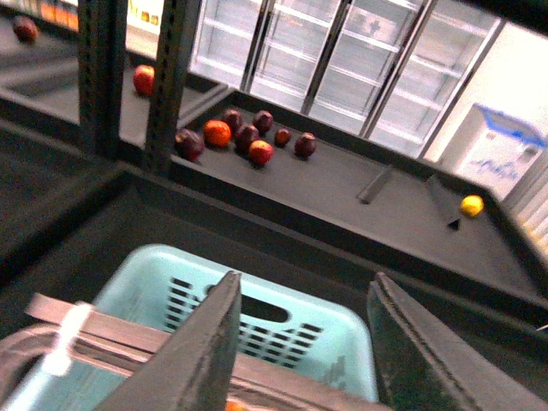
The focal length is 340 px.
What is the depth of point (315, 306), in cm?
41.3
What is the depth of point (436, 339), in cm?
7.0
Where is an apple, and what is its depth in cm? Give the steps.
Position in the image: (261, 151)
Endpoints: (251, 143), (268, 160)
Span in pixels = √((268 − 251)² + (160 − 143)²) = 24 px
Real span ≈ 7.8 cm
Distance = focal length × real span / span in pixels = 340 × 7.8 / 24 = 110.5 cm
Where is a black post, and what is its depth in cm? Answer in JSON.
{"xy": [101, 17], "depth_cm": 62.2}
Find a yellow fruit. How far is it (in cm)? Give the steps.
Position in the image: (473, 203)
Endpoints: (472, 195), (472, 217)
Span in pixels = 217 − 195 = 22 px
Real span ≈ 8.5 cm
Distance = focal length × real span / span in pixels = 340 × 8.5 / 22 = 131.4 cm
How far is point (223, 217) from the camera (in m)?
0.75
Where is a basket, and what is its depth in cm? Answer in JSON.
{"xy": [294, 330], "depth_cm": 44.3}
